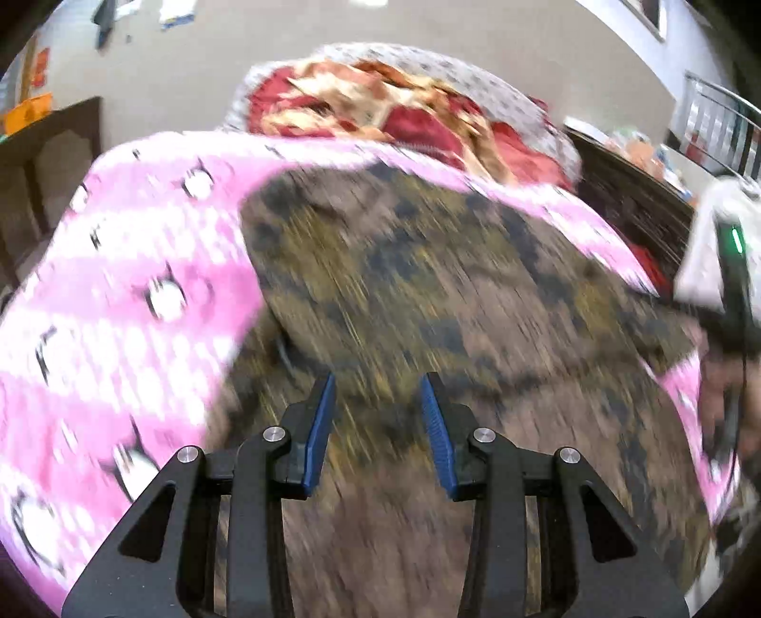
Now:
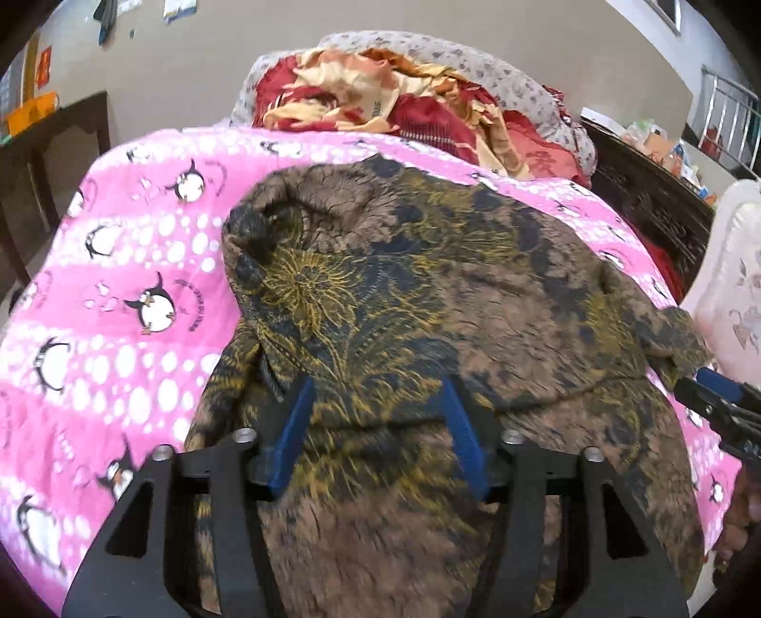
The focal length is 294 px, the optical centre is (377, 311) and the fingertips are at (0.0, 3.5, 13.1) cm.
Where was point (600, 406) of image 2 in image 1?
[595, 383]
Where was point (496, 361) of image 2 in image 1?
[497, 343]
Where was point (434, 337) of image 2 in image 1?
[441, 321]
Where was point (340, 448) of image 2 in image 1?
[360, 422]
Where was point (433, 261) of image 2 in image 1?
[434, 255]
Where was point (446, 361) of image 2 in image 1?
[453, 342]
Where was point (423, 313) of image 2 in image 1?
[429, 300]
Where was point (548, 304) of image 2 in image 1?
[541, 295]
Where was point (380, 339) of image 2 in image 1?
[392, 322]
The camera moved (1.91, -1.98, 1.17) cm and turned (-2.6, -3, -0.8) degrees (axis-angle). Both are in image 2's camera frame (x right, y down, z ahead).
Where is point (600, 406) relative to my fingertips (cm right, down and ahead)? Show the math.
Match in image 1: (595, 383)
Lens distortion: too large to triangulate
Depth ≈ 19.3 cm
Right of the camera ≈ 19.6 cm
Down from the camera ≈ 8.4 cm
Offset = (right, down, depth) − fingertips = (19.6, 8.4, 19.3) − (0.0, 3.5, 13.1) = (19.6, 4.9, 6.2) cm
Between the fingers? no
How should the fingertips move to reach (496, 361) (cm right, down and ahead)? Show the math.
Match in image 1: (497, 343)
Lens distortion: small
Corrected for the turn = (497, 343) rotated by (2.6, 3, 0.8) degrees = (514, 332)
Disparity in y = 332 − 361 = -29 px
Pixels from centre = 332 − 311 = 21 px
Depth = (focal length × move down − pixels from centre × move ahead) / disparity = (294 × (-1.98) − 21 × 1.17) / (-29) = (-582.12 − 24.57) / (-29) = -606.69 / (-29) = 20.9 cm
Right of the camera ≈ 9.1 cm
Down from the camera ≈ 3.8 cm
Offset = (right, down, depth) − fingertips = (9.1, 3.8, 20.9) − (0.0, 3.5, 13.1) = (9.1, 0.3, 7.8) cm
Between the fingers? no
